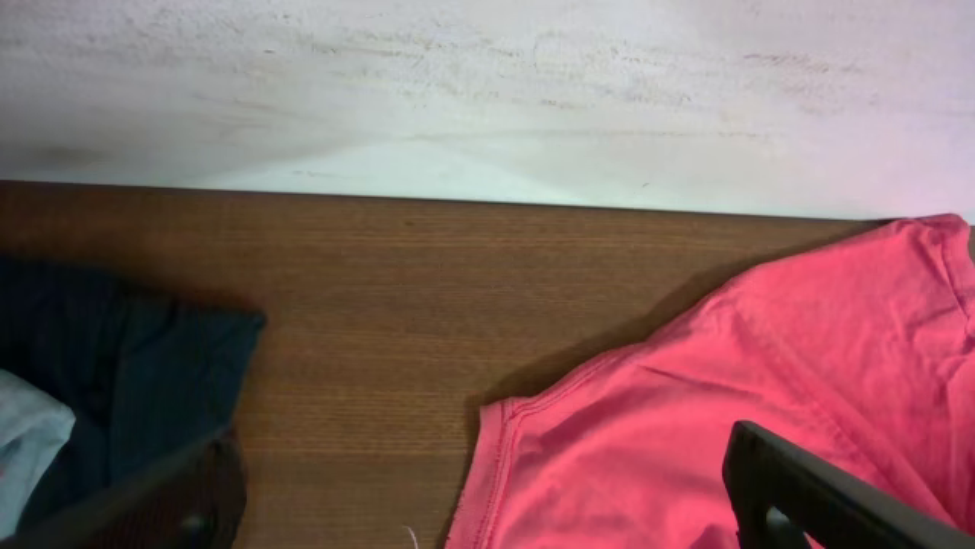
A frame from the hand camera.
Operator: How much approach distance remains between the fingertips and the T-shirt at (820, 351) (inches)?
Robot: around 7.5 in
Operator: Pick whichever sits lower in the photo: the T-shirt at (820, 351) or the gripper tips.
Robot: the gripper tips
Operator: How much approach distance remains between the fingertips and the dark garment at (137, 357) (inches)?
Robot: around 4.3 in
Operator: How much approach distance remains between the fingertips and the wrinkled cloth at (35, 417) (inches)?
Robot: around 3.2 in
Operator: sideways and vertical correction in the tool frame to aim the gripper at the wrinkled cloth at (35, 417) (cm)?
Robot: left: 18.1 cm; down: 6.5 cm
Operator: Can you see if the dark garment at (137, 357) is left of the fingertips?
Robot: yes
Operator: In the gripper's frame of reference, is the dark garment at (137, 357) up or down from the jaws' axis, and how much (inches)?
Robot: down: 2.2 in
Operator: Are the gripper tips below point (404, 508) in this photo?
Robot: no
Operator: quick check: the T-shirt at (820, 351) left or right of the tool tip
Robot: right
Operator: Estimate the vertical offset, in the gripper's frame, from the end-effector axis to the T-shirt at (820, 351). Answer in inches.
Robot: down: 4.3 in
